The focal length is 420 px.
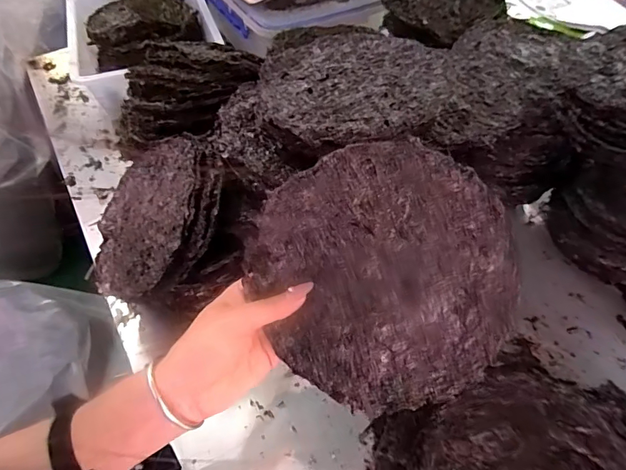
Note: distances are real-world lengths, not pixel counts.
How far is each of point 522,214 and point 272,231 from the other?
0.508 meters

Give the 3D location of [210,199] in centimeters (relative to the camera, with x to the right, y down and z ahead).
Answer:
(-10.5, -3.6, 43.2)

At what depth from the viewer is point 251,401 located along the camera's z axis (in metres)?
0.484

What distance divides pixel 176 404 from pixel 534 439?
0.985 feet

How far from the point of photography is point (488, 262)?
1.017ft

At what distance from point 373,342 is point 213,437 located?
0.254 meters

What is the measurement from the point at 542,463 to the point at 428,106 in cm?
32.3

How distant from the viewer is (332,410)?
48.5 cm

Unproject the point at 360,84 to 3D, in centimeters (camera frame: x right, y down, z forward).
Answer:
(4.7, -15.2, 42.6)

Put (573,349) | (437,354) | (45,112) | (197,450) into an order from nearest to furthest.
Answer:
(437,354)
(197,450)
(573,349)
(45,112)

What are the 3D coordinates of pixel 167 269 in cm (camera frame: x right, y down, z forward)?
(-14.6, 3.5, 42.6)

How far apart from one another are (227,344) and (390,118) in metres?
0.238

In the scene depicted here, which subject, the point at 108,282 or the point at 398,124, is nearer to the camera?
the point at 398,124

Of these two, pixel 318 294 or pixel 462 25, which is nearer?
pixel 318 294

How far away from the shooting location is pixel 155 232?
0.452m

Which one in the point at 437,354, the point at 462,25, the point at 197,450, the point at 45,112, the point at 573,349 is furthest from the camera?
the point at 45,112

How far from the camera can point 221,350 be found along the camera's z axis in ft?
0.975

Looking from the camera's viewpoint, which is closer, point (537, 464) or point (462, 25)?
point (537, 464)

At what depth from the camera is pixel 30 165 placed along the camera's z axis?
1090mm

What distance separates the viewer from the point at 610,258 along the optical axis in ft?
1.575

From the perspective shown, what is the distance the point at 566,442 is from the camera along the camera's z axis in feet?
1.186

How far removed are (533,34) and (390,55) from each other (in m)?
0.277

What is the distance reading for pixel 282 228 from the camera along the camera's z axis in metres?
0.333
